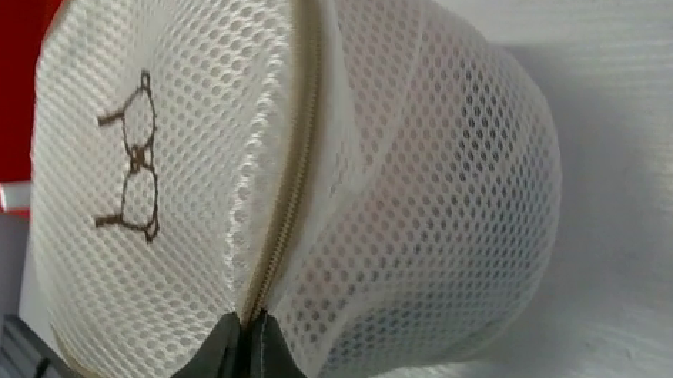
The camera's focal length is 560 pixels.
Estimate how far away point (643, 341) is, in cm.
20.4
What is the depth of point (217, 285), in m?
0.157
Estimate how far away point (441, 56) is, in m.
0.166
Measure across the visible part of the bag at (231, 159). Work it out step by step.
Physical span ≈ 20.4 cm
Edges: (33, 159), (558, 159)
Apparent span = 558 - 33 = 525 px
